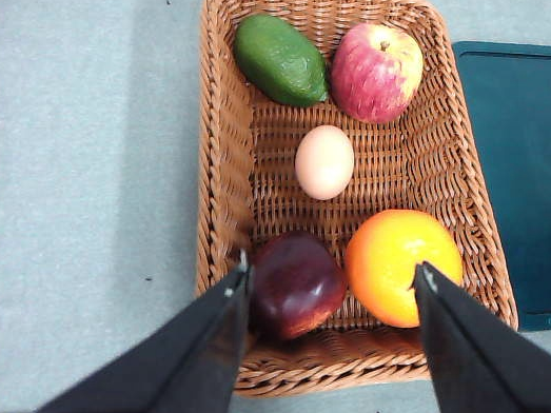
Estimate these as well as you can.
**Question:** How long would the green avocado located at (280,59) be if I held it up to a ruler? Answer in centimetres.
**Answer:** Around 8.7 cm, longest side.

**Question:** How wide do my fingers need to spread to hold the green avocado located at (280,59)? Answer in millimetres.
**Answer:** It's about 55 mm across.

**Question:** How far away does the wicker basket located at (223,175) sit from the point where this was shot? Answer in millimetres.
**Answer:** I'd estimate 316 mm.

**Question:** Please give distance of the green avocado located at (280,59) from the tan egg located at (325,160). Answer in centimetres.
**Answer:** Roughly 8.4 cm.

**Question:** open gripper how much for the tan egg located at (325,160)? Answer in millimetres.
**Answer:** It's about 43 mm across.

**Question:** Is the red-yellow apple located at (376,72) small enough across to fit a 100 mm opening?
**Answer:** yes

